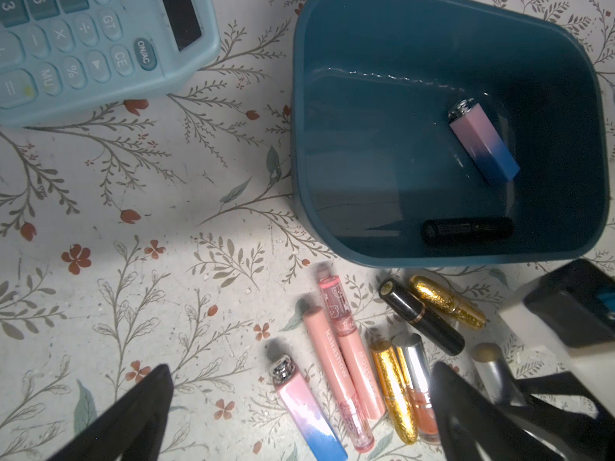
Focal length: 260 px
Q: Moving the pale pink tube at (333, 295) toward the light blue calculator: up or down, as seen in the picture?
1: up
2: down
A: 1
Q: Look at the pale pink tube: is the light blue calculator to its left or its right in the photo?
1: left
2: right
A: 1
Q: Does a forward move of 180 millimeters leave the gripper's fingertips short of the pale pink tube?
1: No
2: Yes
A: 1
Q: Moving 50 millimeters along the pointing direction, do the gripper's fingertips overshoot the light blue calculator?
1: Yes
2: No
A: 2
